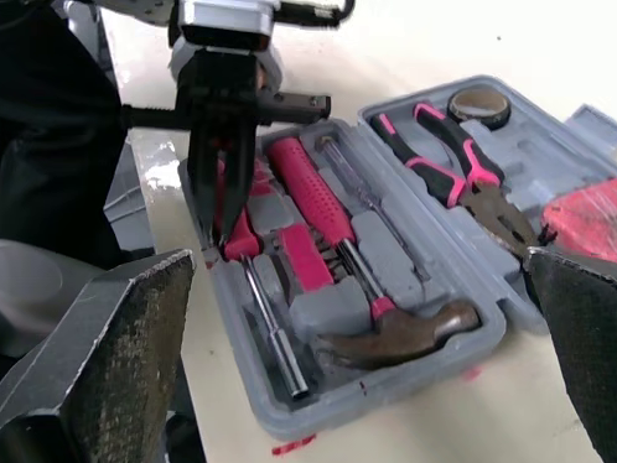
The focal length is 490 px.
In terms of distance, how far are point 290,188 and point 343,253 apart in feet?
0.21

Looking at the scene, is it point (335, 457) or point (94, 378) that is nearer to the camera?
point (94, 378)

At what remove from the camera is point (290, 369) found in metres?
0.21

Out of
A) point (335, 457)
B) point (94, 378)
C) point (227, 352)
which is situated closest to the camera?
point (94, 378)

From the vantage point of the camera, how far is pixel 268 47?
0.795ft

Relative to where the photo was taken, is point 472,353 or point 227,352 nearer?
point 472,353

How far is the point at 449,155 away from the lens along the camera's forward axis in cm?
32.8

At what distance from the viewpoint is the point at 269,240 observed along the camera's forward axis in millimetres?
271

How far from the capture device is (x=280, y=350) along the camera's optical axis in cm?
22.3

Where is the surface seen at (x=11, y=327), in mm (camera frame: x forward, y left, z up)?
(360, 222, -72)

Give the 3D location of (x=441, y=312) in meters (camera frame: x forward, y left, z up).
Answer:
(0.227, -0.062, -0.038)

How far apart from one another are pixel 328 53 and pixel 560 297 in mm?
415

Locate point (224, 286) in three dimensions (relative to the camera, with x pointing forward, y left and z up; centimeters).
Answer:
(24.6, 4.3, -2.8)

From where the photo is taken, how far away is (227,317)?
0.23 m

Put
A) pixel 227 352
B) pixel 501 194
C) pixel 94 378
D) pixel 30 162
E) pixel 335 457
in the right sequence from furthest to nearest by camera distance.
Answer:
pixel 30 162 → pixel 501 194 → pixel 227 352 → pixel 335 457 → pixel 94 378

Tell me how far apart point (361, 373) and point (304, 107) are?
0.477ft

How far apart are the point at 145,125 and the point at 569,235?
239mm

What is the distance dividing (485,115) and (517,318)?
167mm

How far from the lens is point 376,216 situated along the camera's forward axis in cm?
27.7

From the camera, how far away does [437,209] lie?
27.2 centimetres

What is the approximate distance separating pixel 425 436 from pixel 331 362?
0.05 m

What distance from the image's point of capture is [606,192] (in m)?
0.27

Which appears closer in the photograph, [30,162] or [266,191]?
[266,191]
